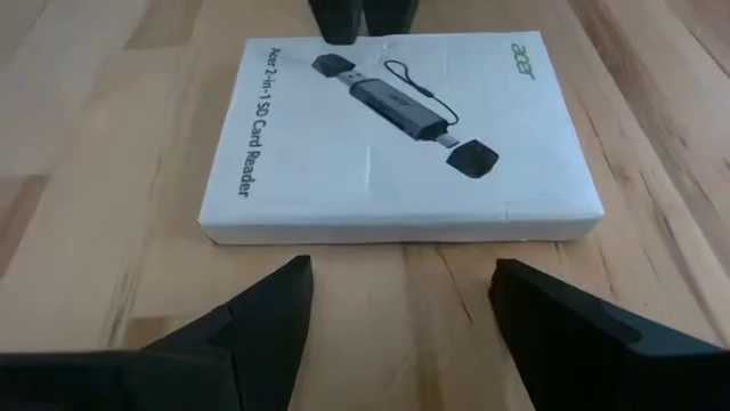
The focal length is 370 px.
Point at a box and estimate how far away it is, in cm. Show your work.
Location: (348, 167)
Opposite edges: (220, 141), (575, 135)
Size in pixels = √((575 - 220)² + (141 - 135)²) = 355 px
Real size ≈ 10.9 cm
Depth = focal length · real size / size in pixels = 370 · 10.9 / 355 = 11.4 cm
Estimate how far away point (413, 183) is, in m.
0.105
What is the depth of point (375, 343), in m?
0.102
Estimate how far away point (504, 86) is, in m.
0.122
